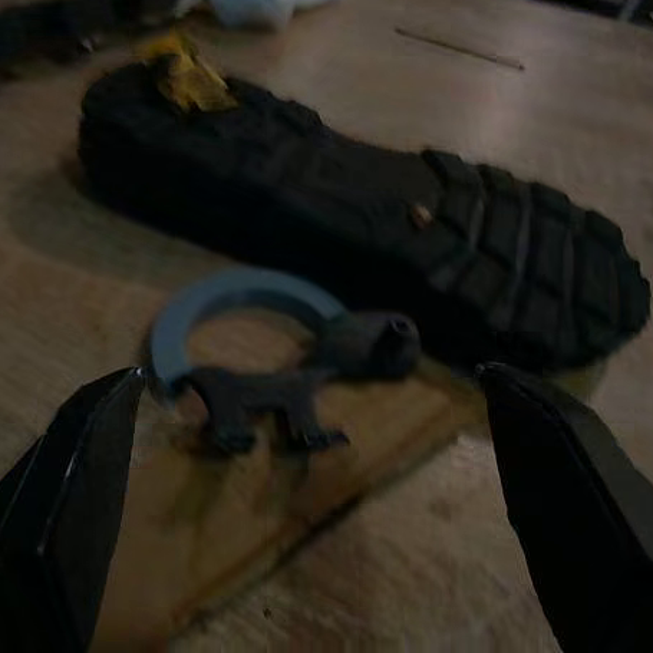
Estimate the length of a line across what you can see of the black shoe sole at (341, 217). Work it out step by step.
Real span ~ 18.9 cm
Edges: (82, 122), (641, 327)
Span in pixels = sqrt((641 - 82)**2 + (327 - 122)**2) = 595 px
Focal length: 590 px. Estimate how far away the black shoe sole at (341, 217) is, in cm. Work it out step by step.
Distance = focal length * real span / span in pixels = 590 * 18.9 / 595 = 18.7 cm
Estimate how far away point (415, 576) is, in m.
0.126
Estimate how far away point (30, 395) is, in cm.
14.9
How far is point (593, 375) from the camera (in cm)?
18.6
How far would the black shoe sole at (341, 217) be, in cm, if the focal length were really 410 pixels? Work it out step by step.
Distance = focal length * real span / span in pixels = 410 * 18.9 / 595 = 13.0 cm
